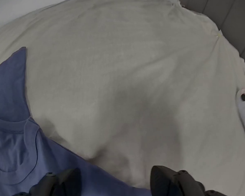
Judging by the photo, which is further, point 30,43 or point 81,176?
point 30,43

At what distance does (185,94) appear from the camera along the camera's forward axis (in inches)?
6.22

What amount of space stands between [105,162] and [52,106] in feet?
0.337

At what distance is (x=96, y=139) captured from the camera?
12.3cm

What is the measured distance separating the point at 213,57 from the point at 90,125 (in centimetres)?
29.6

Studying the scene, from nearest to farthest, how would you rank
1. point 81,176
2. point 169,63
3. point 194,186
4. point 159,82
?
1. point 194,186
2. point 81,176
3. point 159,82
4. point 169,63

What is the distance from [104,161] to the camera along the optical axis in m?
0.111

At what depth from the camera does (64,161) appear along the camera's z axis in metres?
0.108

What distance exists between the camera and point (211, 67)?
196mm

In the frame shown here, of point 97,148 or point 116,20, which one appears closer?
point 97,148

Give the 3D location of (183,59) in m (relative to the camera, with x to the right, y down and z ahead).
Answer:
(0.116, -0.077, 0.198)

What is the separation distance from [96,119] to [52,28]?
318 millimetres

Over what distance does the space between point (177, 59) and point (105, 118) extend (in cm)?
16.5

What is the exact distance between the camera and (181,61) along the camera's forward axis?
0.193 meters

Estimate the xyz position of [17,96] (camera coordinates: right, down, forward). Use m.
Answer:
(-0.173, -0.011, 0.143)

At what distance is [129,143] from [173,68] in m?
0.139

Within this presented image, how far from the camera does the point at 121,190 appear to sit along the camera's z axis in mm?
94

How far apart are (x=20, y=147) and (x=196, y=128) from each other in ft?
0.789

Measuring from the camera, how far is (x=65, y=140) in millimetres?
120

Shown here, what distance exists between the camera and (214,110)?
0.148 metres

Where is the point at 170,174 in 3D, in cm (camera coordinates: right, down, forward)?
(4.1, 6.2, 7.7)

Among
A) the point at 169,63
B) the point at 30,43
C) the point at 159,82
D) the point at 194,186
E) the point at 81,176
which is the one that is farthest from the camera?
the point at 30,43

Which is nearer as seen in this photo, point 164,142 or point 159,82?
point 164,142
